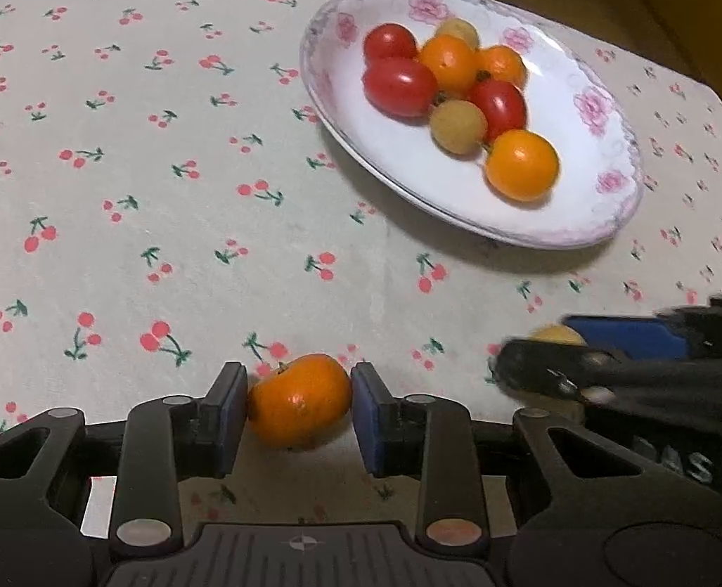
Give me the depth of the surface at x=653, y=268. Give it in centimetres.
about 26.6 cm

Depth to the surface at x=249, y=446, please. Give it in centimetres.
about 17.4 cm

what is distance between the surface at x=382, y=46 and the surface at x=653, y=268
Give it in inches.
about 7.6 in

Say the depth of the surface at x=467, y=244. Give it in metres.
about 0.236 m

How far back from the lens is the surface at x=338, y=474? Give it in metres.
about 0.178 m

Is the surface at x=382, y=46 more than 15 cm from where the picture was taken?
yes

